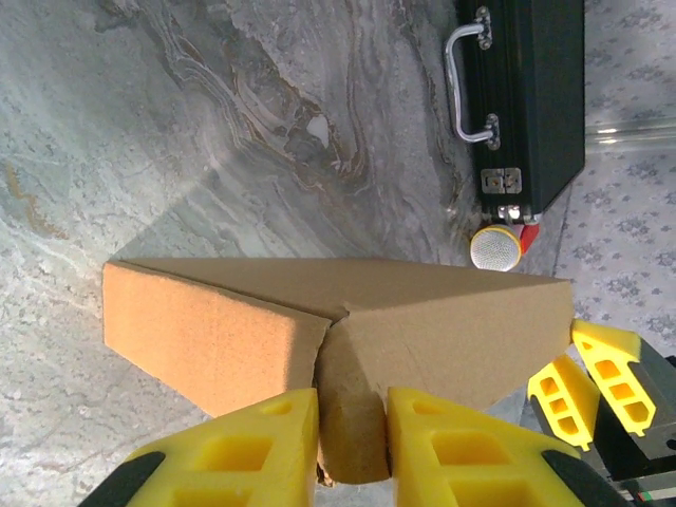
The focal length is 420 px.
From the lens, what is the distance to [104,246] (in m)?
0.183

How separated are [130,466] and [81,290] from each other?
145 millimetres

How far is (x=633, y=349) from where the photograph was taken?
0.225 meters

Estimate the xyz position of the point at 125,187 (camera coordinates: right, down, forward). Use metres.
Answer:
(-0.099, -0.030, 0.188)

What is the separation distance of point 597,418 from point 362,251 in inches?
7.28

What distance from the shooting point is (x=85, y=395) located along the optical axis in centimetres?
18.3

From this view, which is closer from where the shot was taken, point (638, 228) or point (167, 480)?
point (167, 480)

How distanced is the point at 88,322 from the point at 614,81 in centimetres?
85.0

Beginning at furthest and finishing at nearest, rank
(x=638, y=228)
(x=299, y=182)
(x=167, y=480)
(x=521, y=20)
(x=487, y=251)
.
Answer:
(x=638, y=228) > (x=487, y=251) > (x=521, y=20) > (x=299, y=182) > (x=167, y=480)

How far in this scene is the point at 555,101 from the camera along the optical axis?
429 mm

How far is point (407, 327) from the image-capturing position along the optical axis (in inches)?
4.66

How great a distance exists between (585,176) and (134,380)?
2.947 feet

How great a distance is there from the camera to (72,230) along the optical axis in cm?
17.4

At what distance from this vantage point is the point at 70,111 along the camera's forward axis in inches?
6.66

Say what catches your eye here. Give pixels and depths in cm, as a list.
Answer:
- box (423, 318): 12.5 cm

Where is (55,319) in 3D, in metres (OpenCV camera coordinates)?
(-0.121, 0.027, 0.172)

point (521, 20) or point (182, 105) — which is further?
point (521, 20)

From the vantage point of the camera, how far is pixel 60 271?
0.172 m
